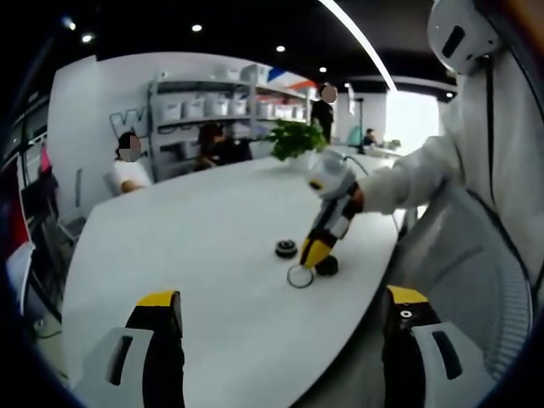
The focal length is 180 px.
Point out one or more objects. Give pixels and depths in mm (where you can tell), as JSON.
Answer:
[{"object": "potted plant", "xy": [296, 136], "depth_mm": 875}, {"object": "long light strip", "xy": [360, 36]}]

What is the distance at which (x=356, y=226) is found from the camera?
1.434 ft

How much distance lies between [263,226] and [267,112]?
2.71 metres

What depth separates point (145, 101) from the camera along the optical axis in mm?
1654

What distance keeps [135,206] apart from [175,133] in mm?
2079

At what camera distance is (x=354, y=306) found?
22.3 cm

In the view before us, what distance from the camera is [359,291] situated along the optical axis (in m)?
0.25

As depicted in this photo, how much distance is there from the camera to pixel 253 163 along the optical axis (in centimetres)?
130.3

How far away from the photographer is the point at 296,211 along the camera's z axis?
0.53m

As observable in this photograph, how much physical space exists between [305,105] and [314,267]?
153.29 inches

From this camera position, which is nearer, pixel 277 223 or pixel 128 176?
pixel 277 223

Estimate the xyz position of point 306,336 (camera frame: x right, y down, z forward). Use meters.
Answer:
(0.036, 0.164, 0.187)

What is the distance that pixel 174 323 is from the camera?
0.07 m

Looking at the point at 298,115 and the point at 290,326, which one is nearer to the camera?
the point at 290,326

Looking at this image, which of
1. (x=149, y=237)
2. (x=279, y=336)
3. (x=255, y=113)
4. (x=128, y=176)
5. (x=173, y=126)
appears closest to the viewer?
(x=279, y=336)

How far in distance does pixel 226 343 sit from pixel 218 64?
3.34 metres

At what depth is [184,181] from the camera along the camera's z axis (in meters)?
0.93

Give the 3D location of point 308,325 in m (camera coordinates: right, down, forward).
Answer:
(0.040, 0.158, 0.202)
